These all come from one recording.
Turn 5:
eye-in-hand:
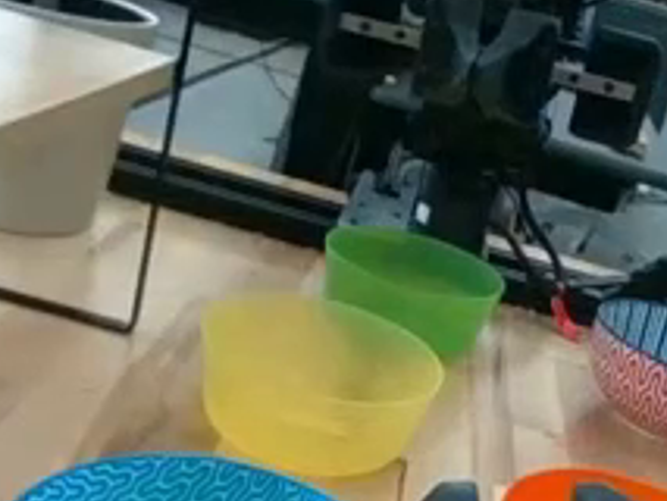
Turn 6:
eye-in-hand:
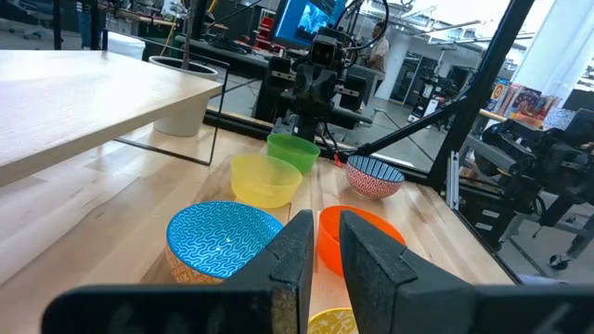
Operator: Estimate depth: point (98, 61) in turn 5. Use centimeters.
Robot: 46.1 cm
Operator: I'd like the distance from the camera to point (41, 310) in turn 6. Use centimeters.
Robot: 23.3 cm
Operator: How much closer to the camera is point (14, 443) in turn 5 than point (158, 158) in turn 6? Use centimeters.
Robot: 8.2 cm
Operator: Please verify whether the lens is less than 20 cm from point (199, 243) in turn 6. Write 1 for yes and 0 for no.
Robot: 0
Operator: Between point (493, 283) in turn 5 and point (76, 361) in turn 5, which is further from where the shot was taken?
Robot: point (493, 283) in turn 5
